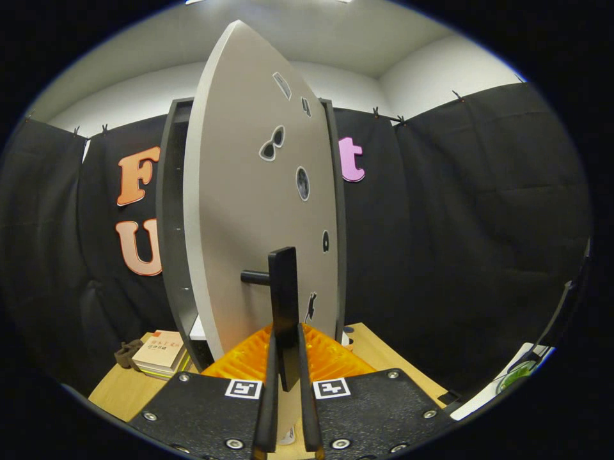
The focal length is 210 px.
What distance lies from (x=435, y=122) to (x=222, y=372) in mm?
1233

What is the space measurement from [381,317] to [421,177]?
34.02 inches

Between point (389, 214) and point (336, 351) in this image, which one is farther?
point (389, 214)

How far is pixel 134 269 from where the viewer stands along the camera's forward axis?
0.681 meters

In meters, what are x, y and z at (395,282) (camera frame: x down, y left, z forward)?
(0.305, -0.469, 0.998)

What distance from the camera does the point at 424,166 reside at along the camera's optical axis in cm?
90.6

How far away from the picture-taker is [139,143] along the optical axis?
27.10 inches

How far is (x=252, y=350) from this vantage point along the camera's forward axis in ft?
0.317

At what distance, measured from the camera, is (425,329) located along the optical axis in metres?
0.865

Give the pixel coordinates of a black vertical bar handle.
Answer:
(283,293)

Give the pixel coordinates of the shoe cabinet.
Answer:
(173,230)

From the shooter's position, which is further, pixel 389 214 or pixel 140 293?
pixel 389 214

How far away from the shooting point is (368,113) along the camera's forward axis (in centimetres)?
97.8

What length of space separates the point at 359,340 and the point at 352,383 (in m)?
0.804

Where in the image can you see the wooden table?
(121, 390)

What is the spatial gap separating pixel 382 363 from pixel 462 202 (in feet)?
2.660

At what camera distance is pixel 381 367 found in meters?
0.511

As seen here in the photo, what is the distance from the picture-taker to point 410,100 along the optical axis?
0.979 meters

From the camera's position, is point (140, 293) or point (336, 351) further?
point (140, 293)

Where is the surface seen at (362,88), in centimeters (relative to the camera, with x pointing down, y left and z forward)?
(-113.6, -42.2, 110.0)
